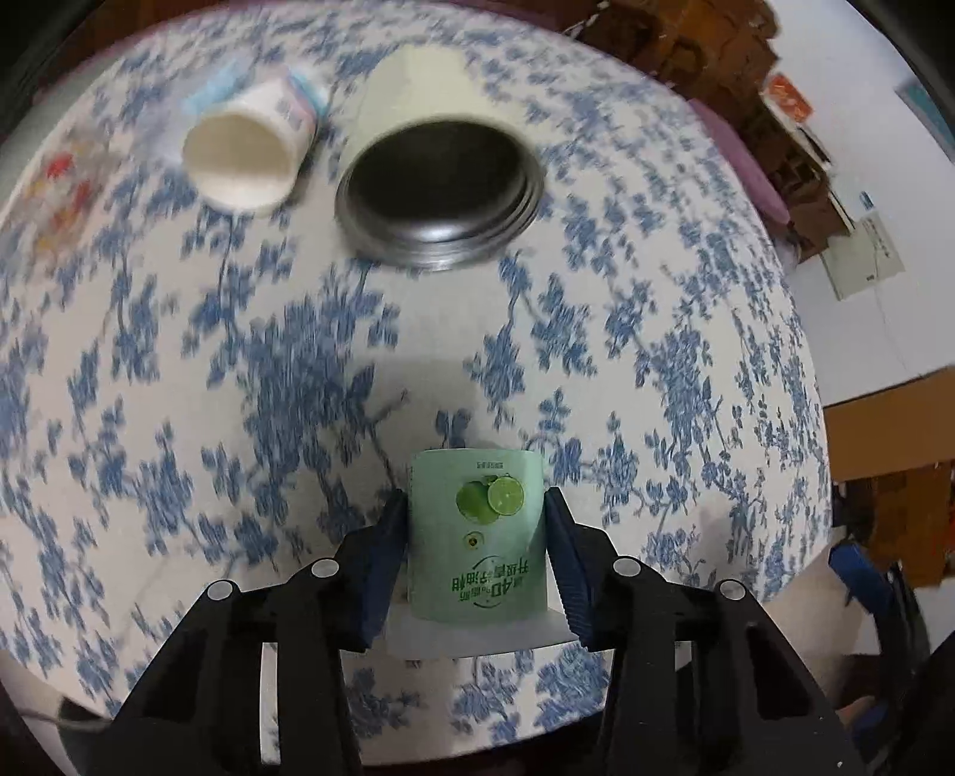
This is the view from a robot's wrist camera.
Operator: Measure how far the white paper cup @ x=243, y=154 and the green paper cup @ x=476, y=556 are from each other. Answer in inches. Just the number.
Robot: 8.2
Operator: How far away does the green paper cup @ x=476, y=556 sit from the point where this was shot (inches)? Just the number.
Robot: 3.9
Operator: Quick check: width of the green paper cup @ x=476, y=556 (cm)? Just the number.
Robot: 4.1
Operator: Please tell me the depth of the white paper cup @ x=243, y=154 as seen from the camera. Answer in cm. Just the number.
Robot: 12.5
